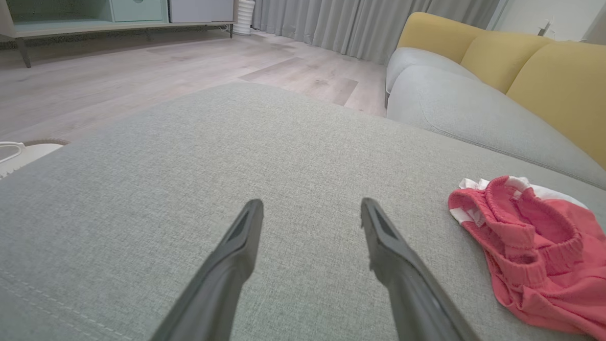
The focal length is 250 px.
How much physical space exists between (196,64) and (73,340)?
1931 mm

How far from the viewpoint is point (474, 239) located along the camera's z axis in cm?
21.8

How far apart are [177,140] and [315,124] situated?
17.7cm

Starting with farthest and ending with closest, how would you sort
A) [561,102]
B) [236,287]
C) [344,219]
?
[561,102] > [344,219] > [236,287]

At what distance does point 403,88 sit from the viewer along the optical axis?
1139mm

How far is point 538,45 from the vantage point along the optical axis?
4.244 ft

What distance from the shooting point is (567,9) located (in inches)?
60.59

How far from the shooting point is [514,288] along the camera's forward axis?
16.8cm

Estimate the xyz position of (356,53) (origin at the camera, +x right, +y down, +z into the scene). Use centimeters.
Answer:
(72.6, -158.7, 346.2)

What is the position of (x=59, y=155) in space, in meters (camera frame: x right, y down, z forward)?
(-0.236, -0.015, 0.241)

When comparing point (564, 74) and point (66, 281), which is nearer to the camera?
point (66, 281)

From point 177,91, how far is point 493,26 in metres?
3.321

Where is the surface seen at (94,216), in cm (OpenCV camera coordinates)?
(-15.7, 3.4, 18.7)

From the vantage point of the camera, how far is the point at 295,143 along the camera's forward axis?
11.94 inches

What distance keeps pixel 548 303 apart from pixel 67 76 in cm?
177.5

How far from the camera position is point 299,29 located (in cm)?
353.7

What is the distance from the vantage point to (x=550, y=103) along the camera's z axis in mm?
1006

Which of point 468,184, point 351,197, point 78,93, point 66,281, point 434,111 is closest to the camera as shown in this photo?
point 66,281

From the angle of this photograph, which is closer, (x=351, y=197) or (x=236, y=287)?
(x=236, y=287)

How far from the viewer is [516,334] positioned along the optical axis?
15.7 centimetres

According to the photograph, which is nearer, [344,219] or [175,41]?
[344,219]

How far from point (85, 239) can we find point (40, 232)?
34mm

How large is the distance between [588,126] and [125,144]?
4.145 ft
